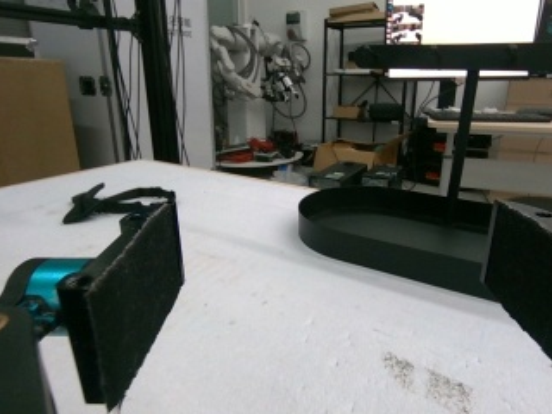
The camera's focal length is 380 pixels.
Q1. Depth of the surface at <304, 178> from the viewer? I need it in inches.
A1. Looks like 120.3 in.

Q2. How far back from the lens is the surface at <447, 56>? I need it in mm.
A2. About 358 mm.

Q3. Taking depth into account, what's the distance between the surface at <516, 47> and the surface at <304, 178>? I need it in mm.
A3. 2738 mm

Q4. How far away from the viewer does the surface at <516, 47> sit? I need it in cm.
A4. Estimated at 31.9 cm.

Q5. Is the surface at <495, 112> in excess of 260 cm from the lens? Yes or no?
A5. No.

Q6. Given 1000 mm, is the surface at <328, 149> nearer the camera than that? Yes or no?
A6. No.

